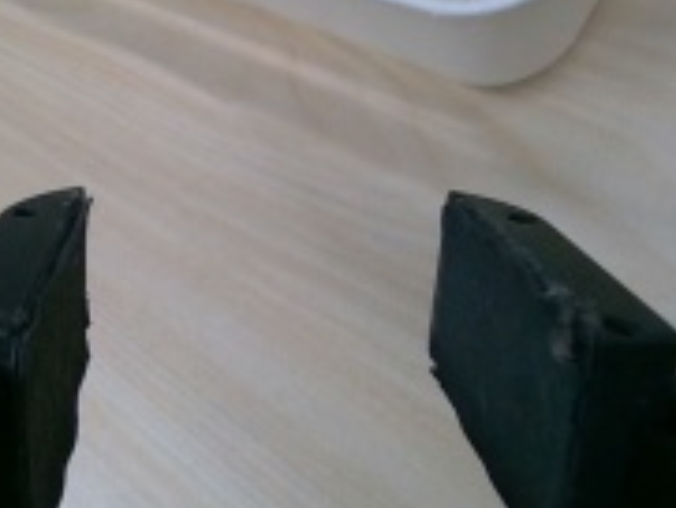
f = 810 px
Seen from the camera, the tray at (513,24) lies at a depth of 17.8 cm.
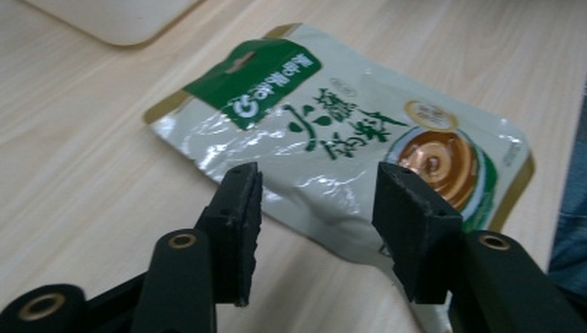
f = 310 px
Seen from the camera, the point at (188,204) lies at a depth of 15.4 cm.
